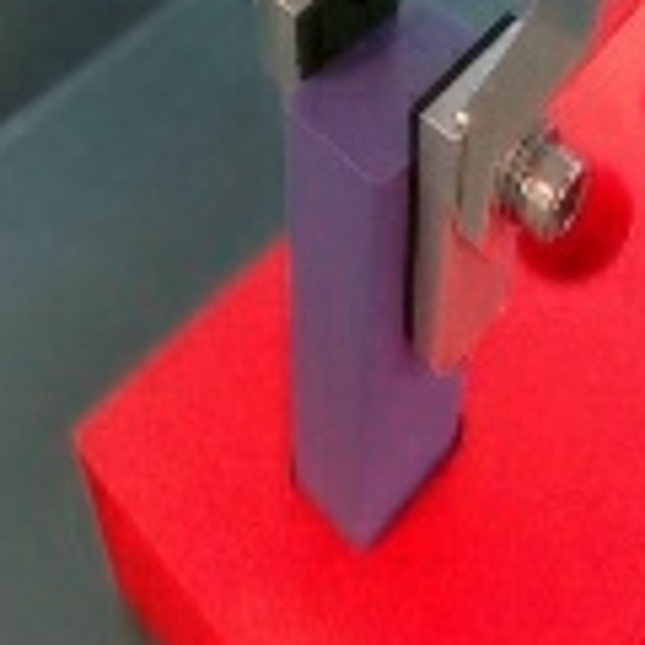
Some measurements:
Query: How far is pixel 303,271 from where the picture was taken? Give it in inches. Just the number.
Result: 5.8
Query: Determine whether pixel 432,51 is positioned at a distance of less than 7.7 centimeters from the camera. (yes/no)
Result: no
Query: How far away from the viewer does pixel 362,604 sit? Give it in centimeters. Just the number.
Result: 16.1
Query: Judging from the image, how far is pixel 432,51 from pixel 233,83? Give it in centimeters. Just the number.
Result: 19.1
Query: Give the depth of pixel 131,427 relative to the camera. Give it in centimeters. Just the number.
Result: 18.2
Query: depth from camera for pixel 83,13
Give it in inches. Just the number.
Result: 12.4
